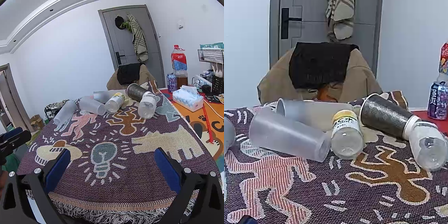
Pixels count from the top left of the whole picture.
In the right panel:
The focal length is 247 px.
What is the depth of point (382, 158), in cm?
50.1
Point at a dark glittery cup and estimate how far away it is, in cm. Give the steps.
Pixel: (386, 117)
Edge pixels: (380, 131), (392, 102)
Size in pixels = sqrt((392 - 380)^2 + (131 - 102)^2) = 31 px
Actual size ≈ 7.8 cm
Depth = focal length * actual size / size in pixels = 247 * 7.8 / 31 = 62.1 cm
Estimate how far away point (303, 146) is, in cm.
46.1
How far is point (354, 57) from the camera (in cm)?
109.0
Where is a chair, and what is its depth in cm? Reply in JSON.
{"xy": [277, 81], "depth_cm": 113.3}
